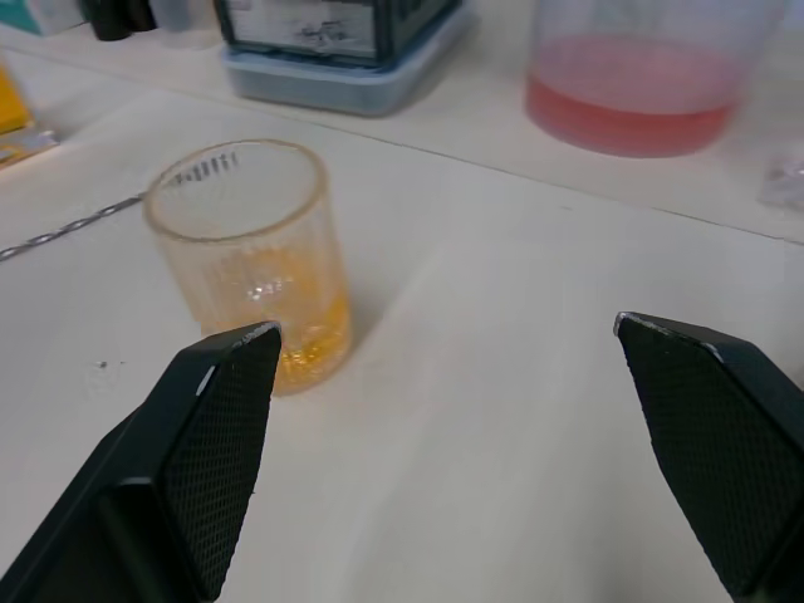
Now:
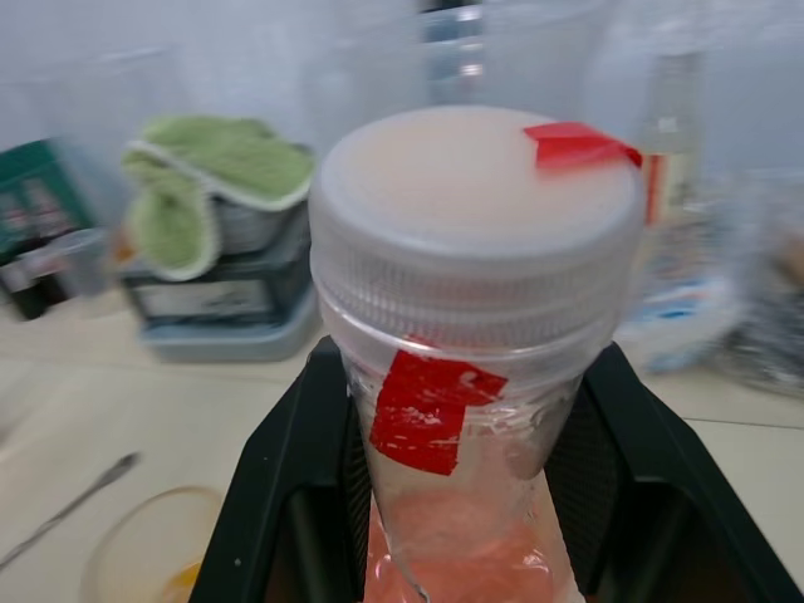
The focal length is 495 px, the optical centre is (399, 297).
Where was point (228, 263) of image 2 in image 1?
out of view
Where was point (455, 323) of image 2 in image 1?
out of view
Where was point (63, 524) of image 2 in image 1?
[115, 214]
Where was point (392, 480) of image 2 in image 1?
moved
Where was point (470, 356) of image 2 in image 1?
out of view
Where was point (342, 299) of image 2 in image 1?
moved
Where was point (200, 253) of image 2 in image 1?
out of view
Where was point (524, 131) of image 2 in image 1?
out of view
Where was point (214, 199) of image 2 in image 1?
out of view
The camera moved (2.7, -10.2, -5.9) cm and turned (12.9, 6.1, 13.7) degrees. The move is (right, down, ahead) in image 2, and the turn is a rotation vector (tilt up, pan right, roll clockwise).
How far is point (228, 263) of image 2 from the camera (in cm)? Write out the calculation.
Same point in image 1: out of view, so can't triangulate
Estimated depth ≈ 46.5 cm
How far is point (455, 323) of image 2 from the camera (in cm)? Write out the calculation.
Same point in image 1: out of view, so can't triangulate
Estimated depth ≈ 5.3 cm
